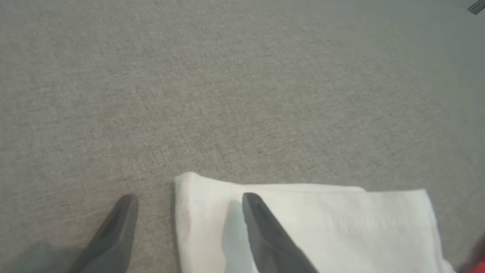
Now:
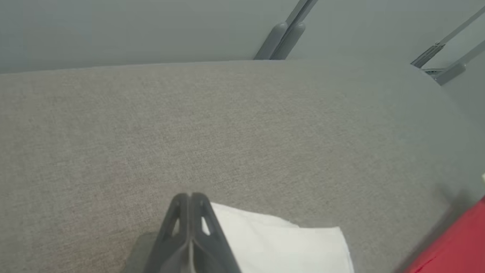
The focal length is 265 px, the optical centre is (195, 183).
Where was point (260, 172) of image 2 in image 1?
[309, 112]
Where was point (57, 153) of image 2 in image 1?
[40, 76]
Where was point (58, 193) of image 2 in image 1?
[40, 127]
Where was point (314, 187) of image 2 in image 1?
[377, 135]
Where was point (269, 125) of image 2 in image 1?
[317, 57]
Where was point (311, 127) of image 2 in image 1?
[368, 63]
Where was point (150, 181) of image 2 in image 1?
[166, 116]
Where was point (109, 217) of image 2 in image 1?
[110, 160]
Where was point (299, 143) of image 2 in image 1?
[355, 80]
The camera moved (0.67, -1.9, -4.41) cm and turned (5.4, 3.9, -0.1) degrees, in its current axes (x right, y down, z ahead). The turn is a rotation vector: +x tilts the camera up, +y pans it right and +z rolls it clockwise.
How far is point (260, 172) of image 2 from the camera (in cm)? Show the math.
Match in image 1: (309, 112)
Lens distortion: small
Without the rotation = (309, 112) rotated by (-5.4, -3.9, 0.1) degrees = (286, 140)
Shift in y = 140 - 172 = -32 px
Pixels from centre = 140 - 183 = -43 px
Depth = (focal length × move down - pixels from centre × move ahead) / shift = (265 × (-1.9) - (-43) × (-4.41)) / (-32) = (-503.5 - 189.63) / (-32) = -693.13 / (-32) = 21.7 cm
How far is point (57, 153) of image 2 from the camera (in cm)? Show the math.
Match in image 1: (40, 76)
Lens distortion: small
Without the rotation = (40, 76) rotated by (-5.4, -3.9, 0.1) degrees = (21, 100)
Shift in y = 100 - 153 = -53 px
Pixels from centre = 100 - 183 = -83 px
Depth = (focal length × move down - pixels from centre × move ahead) / shift = (265 × (-1.9) - (-83) × (-4.41)) / (-53) = (-503.5 - 366.03) / (-53) = -869.53 / (-53) = 16.4 cm
